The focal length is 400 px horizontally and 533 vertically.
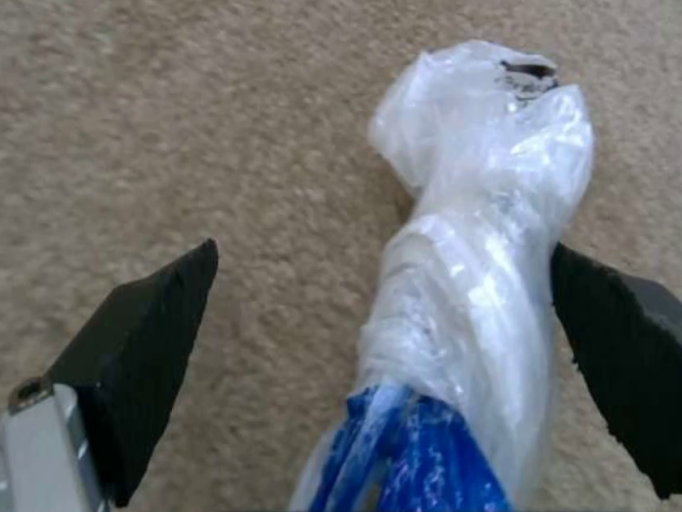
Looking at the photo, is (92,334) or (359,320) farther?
(359,320)

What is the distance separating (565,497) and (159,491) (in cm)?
12.7

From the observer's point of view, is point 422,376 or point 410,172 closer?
point 422,376

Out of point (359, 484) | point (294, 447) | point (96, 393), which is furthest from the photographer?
point (294, 447)

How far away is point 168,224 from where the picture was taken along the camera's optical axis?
118 millimetres

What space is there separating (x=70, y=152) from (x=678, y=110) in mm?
282

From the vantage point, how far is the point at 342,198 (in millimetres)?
136

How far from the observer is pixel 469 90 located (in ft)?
0.418

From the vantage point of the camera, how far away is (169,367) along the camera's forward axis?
9.1 centimetres

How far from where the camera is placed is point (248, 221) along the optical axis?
125 mm

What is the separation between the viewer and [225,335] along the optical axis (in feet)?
0.376

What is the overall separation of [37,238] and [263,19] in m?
0.091

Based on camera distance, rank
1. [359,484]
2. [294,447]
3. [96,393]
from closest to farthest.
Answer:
[96,393], [359,484], [294,447]

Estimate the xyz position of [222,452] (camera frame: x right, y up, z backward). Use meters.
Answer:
(-0.032, -0.040, -0.108)

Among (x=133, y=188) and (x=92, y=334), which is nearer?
(x=92, y=334)

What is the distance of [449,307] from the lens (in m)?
0.100

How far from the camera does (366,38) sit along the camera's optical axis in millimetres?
159

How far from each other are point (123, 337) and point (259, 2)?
110 millimetres

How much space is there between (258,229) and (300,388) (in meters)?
0.039

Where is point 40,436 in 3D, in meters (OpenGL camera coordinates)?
(-0.048, -0.021, -0.063)

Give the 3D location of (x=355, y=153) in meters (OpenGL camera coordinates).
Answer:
(0.005, 0.028, -0.143)

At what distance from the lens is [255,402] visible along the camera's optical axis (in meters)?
0.112

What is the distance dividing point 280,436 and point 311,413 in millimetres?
10
